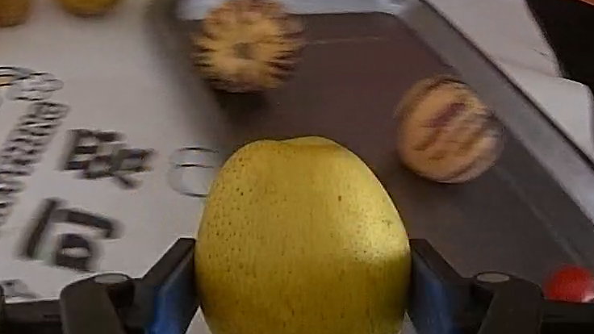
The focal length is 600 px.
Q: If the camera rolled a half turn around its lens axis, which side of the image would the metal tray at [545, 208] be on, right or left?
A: left
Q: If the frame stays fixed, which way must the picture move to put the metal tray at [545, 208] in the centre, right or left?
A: left
